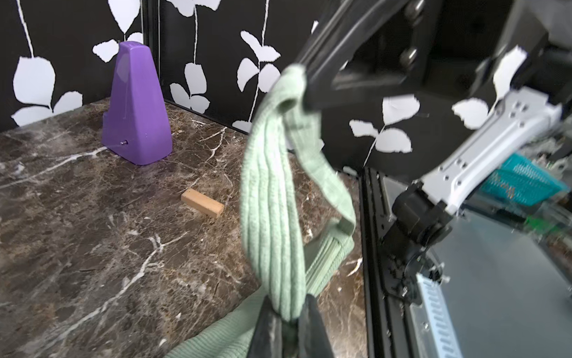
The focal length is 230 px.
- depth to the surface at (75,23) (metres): 0.500
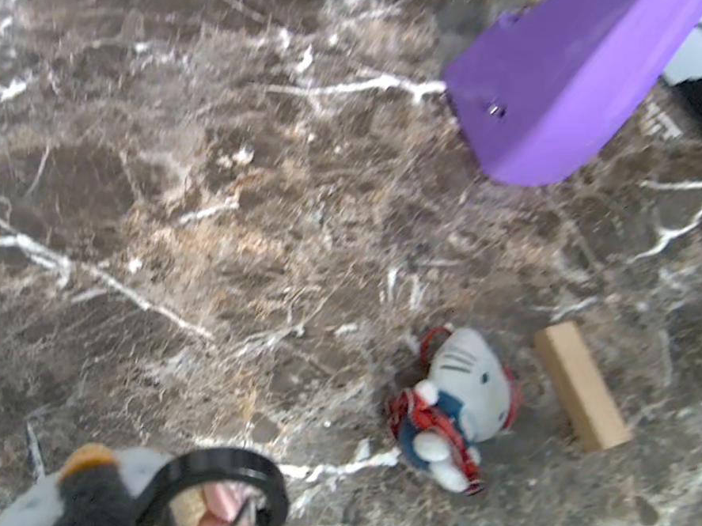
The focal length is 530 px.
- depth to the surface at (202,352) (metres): 0.299
